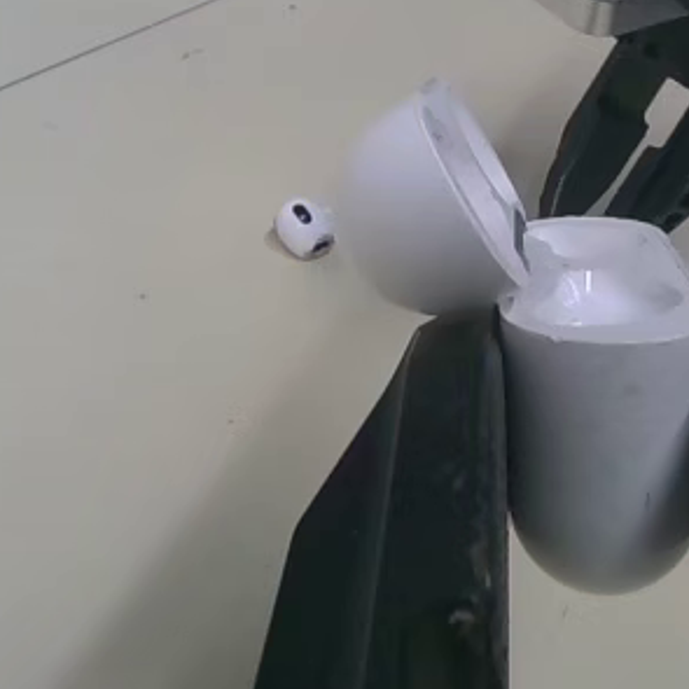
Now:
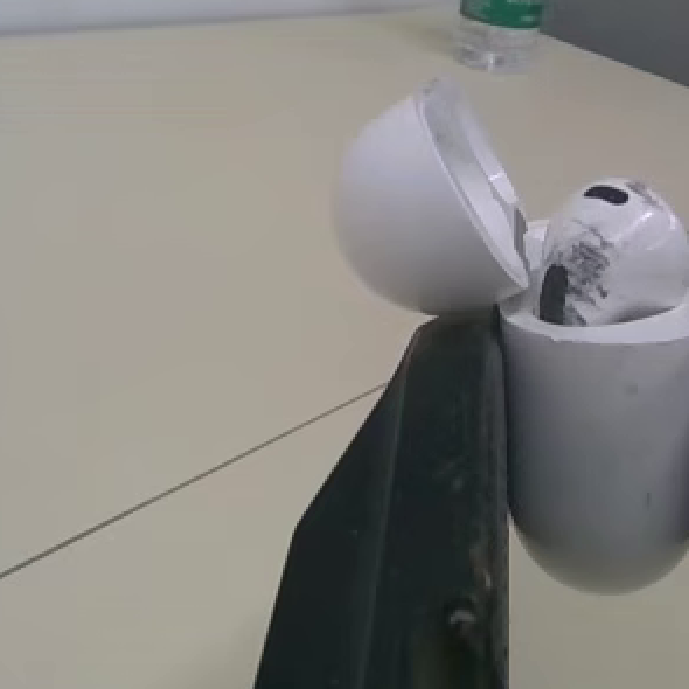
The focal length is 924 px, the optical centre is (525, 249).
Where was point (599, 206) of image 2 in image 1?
moved
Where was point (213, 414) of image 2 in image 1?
out of view
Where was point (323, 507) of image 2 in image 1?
on the gripper
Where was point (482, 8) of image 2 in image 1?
out of view
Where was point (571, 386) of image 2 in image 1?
moved
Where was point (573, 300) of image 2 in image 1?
moved
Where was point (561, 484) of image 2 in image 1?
on the gripper
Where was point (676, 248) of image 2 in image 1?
moved
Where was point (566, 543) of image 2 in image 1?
on the gripper
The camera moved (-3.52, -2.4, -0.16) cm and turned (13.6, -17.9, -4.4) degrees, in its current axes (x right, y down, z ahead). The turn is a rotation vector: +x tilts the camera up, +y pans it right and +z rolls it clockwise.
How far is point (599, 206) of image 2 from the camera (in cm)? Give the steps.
Same point in image 1: it moved, so can't triangulate
Depth ≈ 8.3 cm
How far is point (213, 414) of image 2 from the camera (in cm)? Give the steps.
Same point in image 1: out of view, so can't triangulate
Depth ≈ 28.9 cm
